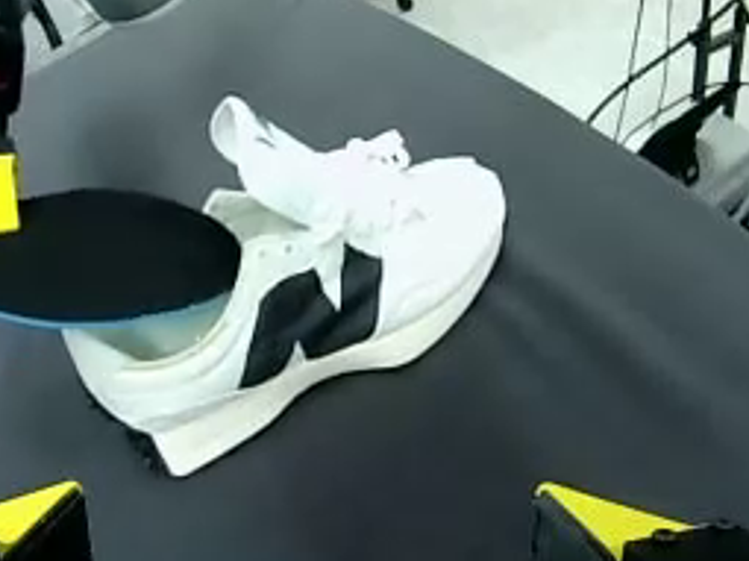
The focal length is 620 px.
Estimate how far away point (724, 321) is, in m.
0.325
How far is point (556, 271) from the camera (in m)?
0.392
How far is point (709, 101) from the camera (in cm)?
86.5
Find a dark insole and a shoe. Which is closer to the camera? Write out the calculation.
Dark insole: at (92, 259), depth ≈ 29.9 cm
Shoe: at (365, 245), depth ≈ 35.6 cm
Comparison: 29.9 < 35.6
Answer: dark insole
